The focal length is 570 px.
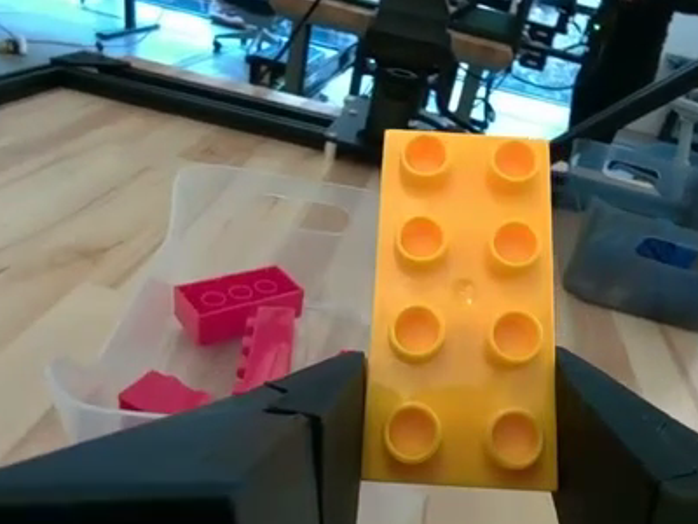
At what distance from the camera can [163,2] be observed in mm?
4238

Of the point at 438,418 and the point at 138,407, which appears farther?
the point at 138,407

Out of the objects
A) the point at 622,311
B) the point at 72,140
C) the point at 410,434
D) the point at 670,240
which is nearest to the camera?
the point at 410,434

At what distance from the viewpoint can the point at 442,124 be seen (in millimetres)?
636

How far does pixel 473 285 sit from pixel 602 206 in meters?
0.358

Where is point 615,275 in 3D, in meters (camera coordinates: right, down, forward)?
(0.206, 0.010, 0.422)

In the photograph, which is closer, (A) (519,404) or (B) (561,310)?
(A) (519,404)

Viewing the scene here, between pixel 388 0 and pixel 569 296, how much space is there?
0.327 metres

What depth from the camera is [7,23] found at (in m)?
3.681

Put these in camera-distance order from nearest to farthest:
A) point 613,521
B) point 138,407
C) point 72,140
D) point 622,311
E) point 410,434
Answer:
point 613,521
point 410,434
point 138,407
point 622,311
point 72,140

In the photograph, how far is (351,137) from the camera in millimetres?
616

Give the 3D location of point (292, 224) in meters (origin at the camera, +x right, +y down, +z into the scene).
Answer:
(-0.045, -0.030, 0.468)

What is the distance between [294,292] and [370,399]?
24.0 centimetres

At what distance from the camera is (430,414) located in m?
0.088

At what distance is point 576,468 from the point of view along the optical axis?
7.9 cm

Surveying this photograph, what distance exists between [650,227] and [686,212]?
0.622 feet

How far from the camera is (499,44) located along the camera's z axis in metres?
1.768

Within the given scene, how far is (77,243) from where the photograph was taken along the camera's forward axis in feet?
1.278

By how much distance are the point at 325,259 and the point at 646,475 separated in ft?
1.214

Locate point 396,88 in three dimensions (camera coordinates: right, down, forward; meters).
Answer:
(0.051, -0.182, 0.596)

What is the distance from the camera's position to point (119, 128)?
579 mm

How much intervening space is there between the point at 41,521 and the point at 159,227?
41.0 centimetres

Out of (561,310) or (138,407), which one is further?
(561,310)
